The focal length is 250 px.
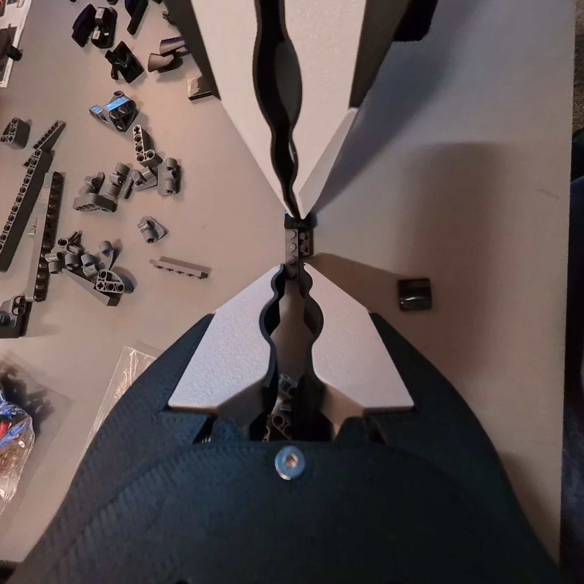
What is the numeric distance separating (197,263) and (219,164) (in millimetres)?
73

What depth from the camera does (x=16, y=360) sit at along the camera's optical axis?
0.607 ft

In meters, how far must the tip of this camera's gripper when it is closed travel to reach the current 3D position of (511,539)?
0.129

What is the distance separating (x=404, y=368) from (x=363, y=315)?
26 millimetres

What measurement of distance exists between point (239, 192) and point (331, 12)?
109mm

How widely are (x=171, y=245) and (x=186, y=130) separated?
0.089 meters

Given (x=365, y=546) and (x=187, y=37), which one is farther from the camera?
(x=187, y=37)

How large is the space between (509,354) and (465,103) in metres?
0.148

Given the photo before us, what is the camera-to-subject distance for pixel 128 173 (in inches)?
7.28

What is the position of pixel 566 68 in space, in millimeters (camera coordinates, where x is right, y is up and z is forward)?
(156, 127, 140)

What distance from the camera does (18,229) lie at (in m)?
0.196

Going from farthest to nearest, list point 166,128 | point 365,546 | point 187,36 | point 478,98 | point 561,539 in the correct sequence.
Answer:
point 166,128
point 478,98
point 561,539
point 187,36
point 365,546

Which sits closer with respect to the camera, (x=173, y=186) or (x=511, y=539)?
(x=511, y=539)

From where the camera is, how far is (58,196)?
0.195 meters

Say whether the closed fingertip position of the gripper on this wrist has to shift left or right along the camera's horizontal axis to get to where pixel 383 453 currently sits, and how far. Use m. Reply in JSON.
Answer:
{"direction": "right", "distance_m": 0.019}

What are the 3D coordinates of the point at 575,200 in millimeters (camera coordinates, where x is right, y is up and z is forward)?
(168, 54, 146)

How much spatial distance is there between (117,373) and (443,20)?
0.315 meters

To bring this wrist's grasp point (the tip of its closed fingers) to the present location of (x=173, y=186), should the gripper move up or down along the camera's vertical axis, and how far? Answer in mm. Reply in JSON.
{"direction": "up", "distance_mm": 59}

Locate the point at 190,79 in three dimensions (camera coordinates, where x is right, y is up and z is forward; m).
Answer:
(-0.076, 0.159, 0.184)

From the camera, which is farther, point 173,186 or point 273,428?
point 173,186

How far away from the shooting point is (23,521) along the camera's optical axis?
0.168 metres

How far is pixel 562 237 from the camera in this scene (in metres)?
0.130

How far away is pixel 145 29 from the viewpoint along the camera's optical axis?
20.1 centimetres

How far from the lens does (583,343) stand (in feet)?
0.409

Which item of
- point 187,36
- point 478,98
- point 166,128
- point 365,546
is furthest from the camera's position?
point 166,128

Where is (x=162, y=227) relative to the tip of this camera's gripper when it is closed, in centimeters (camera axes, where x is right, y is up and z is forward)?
(-9.3, 3.1, 2.4)

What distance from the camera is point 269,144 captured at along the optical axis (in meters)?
0.110
